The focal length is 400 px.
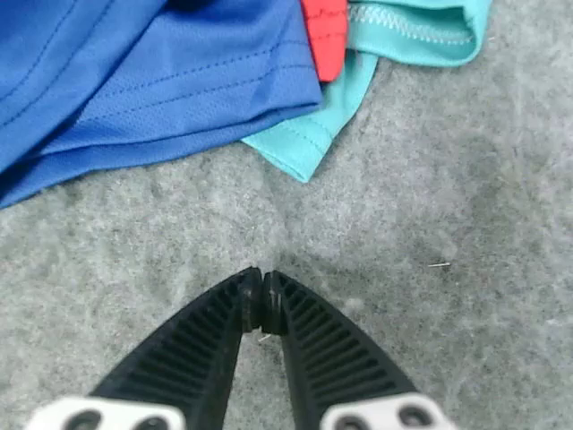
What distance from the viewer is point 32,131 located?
13.3 centimetres

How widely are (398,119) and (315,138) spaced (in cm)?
3.2

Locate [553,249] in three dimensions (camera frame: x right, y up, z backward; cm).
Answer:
(9.6, -1.3, -15.0)

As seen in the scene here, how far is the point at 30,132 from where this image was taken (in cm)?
13.3

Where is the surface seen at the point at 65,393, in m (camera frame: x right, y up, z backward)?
(-0.073, -0.058, -0.130)

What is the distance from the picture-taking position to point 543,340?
0.479 ft

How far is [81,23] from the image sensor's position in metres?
0.138

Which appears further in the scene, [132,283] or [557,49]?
[557,49]

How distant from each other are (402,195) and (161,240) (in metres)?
0.087

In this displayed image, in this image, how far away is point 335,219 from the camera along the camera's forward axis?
0.464ft

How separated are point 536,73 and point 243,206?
124 millimetres

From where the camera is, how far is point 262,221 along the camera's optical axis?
14.1cm

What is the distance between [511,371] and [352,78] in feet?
0.394

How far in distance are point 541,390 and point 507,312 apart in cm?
3.0

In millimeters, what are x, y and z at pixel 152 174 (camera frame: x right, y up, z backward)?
(-48, 14, -139)

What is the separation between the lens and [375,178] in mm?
148

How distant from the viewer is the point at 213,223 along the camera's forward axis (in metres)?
0.139

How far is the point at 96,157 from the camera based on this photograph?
0.455 ft

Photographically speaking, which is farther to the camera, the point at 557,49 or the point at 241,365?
the point at 557,49
